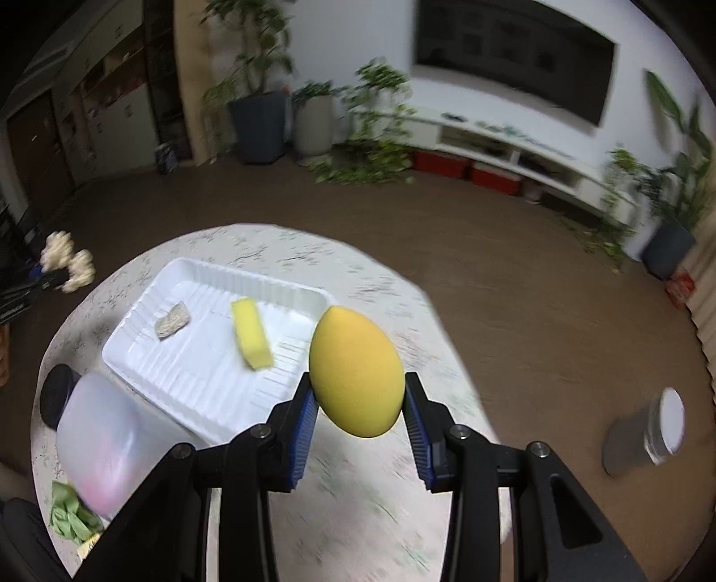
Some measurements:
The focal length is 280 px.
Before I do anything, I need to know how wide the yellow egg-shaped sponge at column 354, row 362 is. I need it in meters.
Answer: about 0.032 m
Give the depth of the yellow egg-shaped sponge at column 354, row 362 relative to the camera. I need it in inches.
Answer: about 3.5 in
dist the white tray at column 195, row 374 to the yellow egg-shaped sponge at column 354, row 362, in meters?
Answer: about 0.256 m
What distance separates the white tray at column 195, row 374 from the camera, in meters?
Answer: about 0.262 m
